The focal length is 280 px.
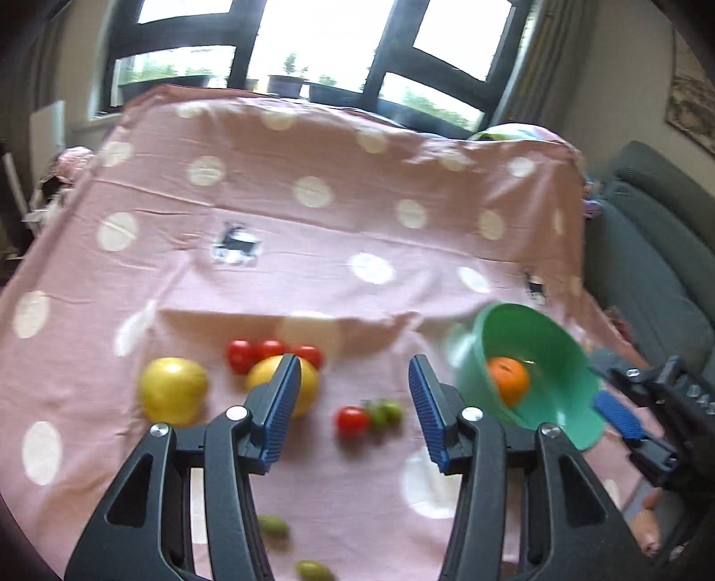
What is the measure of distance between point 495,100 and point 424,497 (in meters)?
1.50

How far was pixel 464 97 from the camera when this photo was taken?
3.229 ft

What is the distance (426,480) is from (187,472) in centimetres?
18.8

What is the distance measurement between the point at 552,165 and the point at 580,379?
0.52 m

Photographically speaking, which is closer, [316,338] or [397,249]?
[316,338]

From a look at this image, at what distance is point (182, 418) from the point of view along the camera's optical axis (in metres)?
0.15

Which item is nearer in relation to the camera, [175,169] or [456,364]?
[456,364]

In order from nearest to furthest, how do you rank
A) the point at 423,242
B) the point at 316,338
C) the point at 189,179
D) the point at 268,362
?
the point at 268,362 → the point at 316,338 → the point at 189,179 → the point at 423,242

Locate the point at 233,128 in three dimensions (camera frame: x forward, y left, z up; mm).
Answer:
(406, 232, 305)

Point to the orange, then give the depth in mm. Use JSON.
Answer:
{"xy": [508, 380], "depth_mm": 233}

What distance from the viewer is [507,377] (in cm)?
23.5

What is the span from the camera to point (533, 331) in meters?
0.30

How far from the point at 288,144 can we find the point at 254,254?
0.25m

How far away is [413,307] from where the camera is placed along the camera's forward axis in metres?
0.34

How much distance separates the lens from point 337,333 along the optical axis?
0.874 feet

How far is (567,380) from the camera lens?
0.27 m

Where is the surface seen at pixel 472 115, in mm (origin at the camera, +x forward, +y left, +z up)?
(1112, -586, 914)

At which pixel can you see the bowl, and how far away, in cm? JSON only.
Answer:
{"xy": [542, 333], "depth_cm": 29.3}

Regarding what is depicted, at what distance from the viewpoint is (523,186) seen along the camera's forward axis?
52.0 cm

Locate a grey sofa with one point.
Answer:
[653,250]
